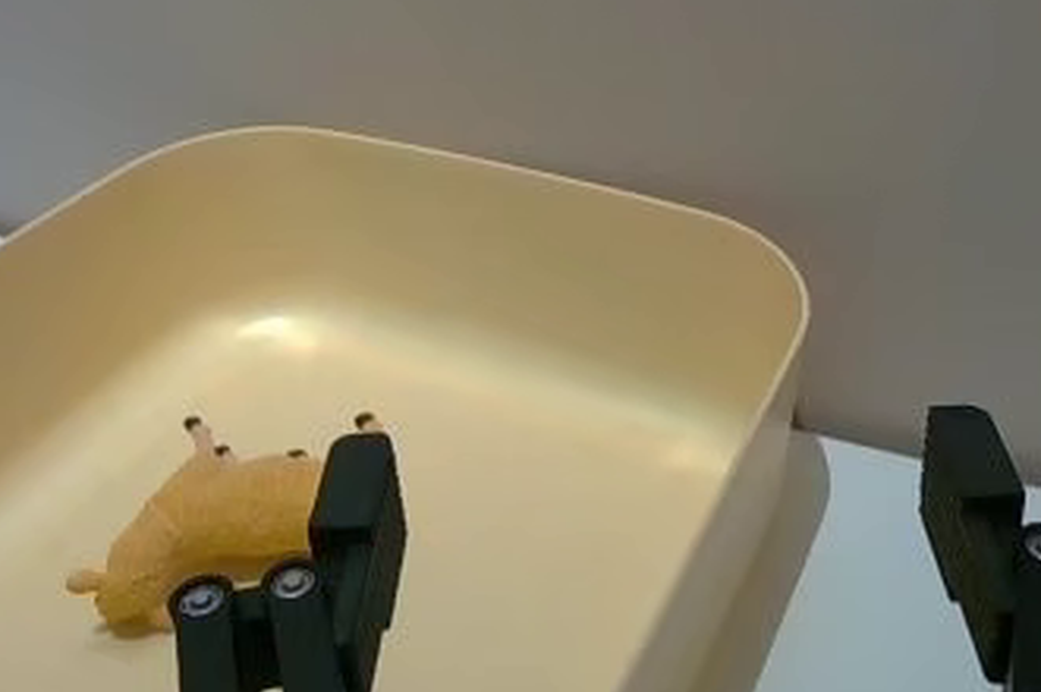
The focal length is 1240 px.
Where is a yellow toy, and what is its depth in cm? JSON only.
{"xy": [228, 517], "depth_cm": 35.7}
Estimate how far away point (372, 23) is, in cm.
39.7
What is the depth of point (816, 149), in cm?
35.8
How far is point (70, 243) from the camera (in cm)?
40.1
